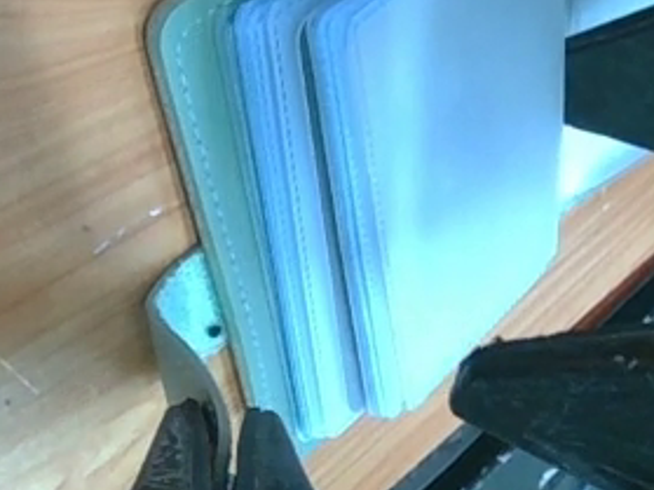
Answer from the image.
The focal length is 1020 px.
the spot at pixel (261, 434) depth: 12.8 cm
closer: the spot at pixel (509, 453) or the spot at pixel (533, 198): the spot at pixel (533, 198)
the spot at pixel (261, 434) → the spot at pixel (319, 43) length: 5.3 cm
nearer to lens (the spot at pixel (423, 465) / the spot at pixel (432, 69)): the spot at pixel (432, 69)
spatial distance the spot at pixel (432, 69) to the spot at pixel (533, 198): 5.4 cm
the spot at pixel (291, 148) observed depth: 14.9 cm
Euclidean the spot at pixel (509, 453)–the spot at pixel (291, 148): 18.9 cm
